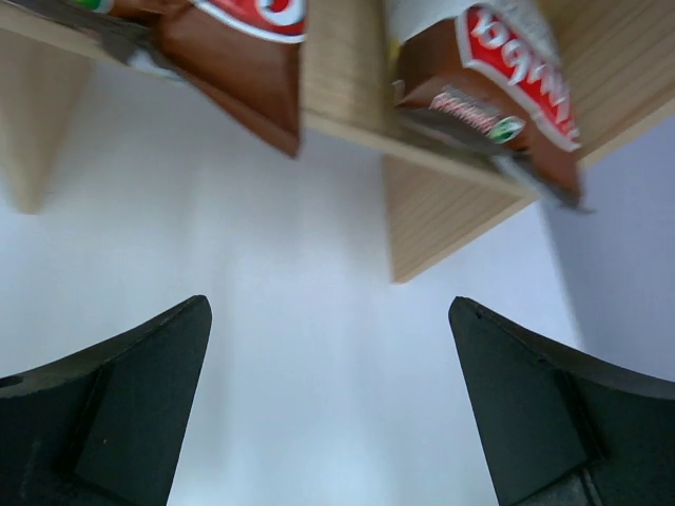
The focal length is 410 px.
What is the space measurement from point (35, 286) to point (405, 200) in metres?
0.378

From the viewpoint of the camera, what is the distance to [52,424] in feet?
0.219

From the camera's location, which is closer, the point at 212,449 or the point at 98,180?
the point at 212,449

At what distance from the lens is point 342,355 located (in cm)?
44.3

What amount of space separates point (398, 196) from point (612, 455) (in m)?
0.459

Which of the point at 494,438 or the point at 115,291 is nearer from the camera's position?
the point at 494,438

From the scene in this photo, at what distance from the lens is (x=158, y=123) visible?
45.9 cm

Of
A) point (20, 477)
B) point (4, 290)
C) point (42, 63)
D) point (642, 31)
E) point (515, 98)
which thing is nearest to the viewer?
point (20, 477)

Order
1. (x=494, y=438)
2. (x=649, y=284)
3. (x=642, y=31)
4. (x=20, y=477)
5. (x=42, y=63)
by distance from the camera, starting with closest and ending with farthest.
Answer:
(x=20, y=477), (x=494, y=438), (x=642, y=31), (x=42, y=63), (x=649, y=284)

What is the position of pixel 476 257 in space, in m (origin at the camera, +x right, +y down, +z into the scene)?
(0.207, 0.001, 0.621)

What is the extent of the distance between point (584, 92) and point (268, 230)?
324 mm

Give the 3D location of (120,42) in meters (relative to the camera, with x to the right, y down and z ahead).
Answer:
(-0.096, -0.094, 0.178)

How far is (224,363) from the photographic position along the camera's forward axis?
0.382m

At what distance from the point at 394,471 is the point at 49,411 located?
412 mm

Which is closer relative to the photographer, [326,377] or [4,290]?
[4,290]

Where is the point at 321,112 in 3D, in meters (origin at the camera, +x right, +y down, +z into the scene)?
(-0.012, -0.094, 0.268)

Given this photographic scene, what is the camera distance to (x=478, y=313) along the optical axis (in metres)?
0.129

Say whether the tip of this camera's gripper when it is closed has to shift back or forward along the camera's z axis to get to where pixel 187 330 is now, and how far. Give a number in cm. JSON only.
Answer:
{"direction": "back", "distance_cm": 2.2}

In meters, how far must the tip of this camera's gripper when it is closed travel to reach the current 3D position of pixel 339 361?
0.304

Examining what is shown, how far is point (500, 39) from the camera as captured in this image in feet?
0.795

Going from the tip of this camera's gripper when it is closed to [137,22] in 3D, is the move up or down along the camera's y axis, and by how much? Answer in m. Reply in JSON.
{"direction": "up", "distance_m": 0.120}

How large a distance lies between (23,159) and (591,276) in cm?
77.0

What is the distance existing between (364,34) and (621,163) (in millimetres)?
553

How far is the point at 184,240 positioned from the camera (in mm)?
415

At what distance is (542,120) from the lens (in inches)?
9.94

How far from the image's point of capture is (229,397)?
1.217ft

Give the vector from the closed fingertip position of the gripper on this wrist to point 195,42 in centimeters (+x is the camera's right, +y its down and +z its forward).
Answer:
(-6.2, -11.5, 3.3)
